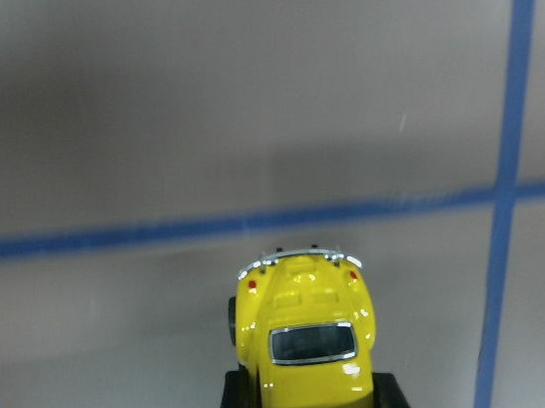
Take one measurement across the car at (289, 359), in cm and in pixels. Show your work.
Physical size ≈ 4.1 cm
Edges: (238, 360), (371, 359)
Size in the image = √((371 − 238)² + (360 − 359)²) = 133 px
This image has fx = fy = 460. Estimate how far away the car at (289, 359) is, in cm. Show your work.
Distance = focal length × physical size ÷ size in the image = 460 × 4.1 ÷ 133 = 14.2 cm
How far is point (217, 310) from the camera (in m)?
0.21
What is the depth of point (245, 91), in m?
0.18
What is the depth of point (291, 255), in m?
0.15
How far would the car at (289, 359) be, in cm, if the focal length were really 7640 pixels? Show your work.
Distance = focal length × physical size ÷ size in the image = 7640 × 4.1 ÷ 133 = 235.5 cm
